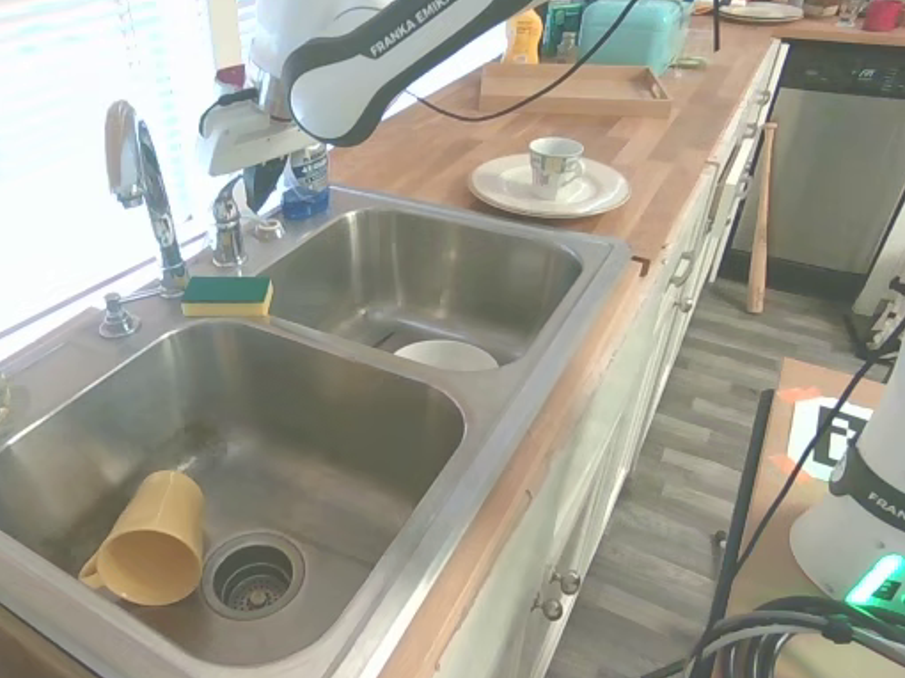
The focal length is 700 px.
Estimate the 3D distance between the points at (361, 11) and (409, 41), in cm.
11.4
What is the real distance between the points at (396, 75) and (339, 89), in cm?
5.1
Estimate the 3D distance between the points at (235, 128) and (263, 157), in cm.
7.2
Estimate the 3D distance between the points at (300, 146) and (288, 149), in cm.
1.9
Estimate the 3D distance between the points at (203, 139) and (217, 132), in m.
0.025
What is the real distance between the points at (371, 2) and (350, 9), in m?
0.023
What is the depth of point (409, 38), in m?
0.565
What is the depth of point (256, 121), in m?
0.757
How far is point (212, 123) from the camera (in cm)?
73.4
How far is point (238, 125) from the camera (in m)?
0.743
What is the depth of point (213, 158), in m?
0.756
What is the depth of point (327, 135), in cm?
63.7
